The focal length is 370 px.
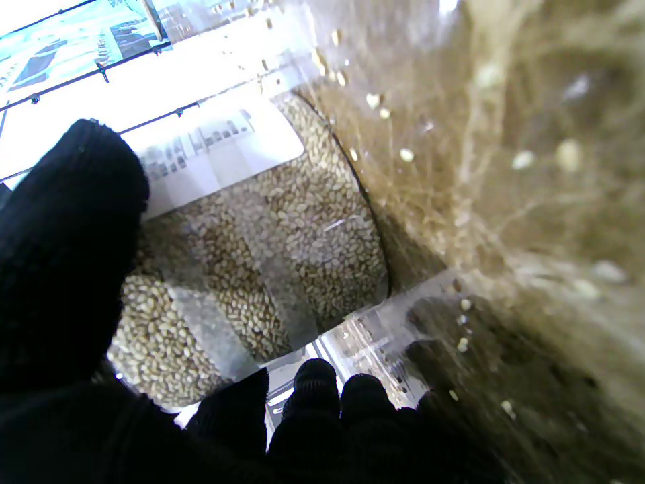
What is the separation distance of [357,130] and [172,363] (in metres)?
0.07

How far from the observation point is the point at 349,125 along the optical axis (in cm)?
8.9

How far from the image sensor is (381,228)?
0.10m

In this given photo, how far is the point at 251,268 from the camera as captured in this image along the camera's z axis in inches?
3.66

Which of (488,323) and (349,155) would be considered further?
(349,155)

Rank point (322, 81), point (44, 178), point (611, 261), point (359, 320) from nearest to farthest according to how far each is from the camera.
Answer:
point (611, 261)
point (44, 178)
point (322, 81)
point (359, 320)

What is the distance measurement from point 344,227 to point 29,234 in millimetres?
68

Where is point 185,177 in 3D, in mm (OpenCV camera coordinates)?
(-35, -17, 92)

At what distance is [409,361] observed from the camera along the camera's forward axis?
132 millimetres

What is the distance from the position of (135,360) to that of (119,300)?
27 mm

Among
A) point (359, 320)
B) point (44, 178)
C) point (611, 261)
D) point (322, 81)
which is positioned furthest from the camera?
point (359, 320)

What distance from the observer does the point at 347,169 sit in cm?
9.9

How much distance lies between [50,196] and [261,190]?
0.156 ft

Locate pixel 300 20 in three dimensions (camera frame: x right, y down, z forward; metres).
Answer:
(-0.005, -0.053, 0.088)

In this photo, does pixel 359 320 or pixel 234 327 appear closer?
pixel 234 327

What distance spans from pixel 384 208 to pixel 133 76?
2.17 m

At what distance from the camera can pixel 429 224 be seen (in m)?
0.08

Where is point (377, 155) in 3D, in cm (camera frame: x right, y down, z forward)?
(1.2, -1.9, 8.3)

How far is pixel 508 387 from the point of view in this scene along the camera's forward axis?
0.08 meters

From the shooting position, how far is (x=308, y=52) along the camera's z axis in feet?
0.30

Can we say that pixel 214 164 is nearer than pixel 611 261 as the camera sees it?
No

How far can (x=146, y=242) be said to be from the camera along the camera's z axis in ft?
0.28
